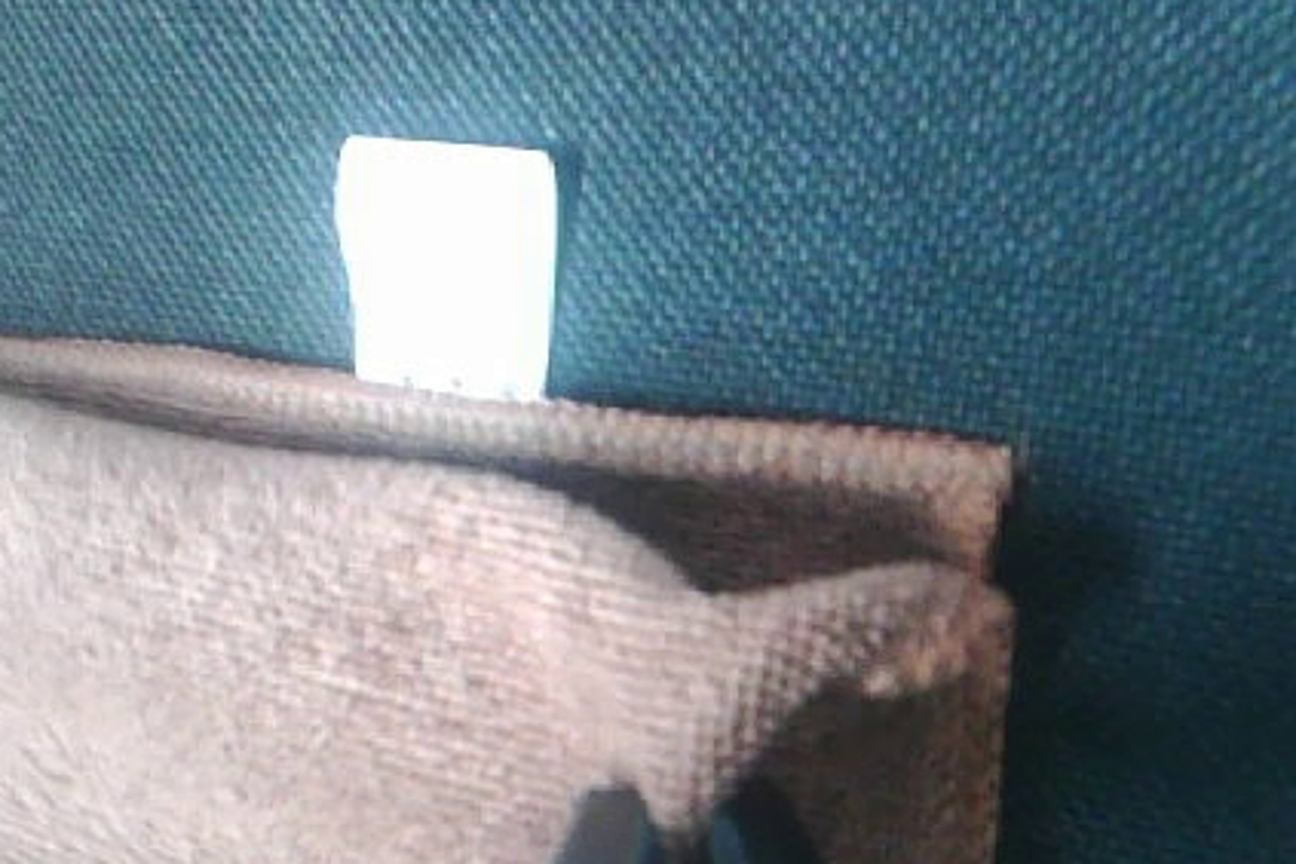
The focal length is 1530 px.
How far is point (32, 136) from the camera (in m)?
0.168
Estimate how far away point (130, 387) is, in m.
0.164
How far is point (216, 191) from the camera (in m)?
0.159
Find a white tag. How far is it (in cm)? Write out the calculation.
Location: (442, 225)
Endpoints: (434, 387), (452, 145)
Apparent size = sqrt((452 - 434)**2 + (387 - 145)**2) = 243 px
Physical size ~ 2.3 cm
Depth = focal length * physical size / apparent size = 1530 * 2.3 / 243 = 14.5 cm
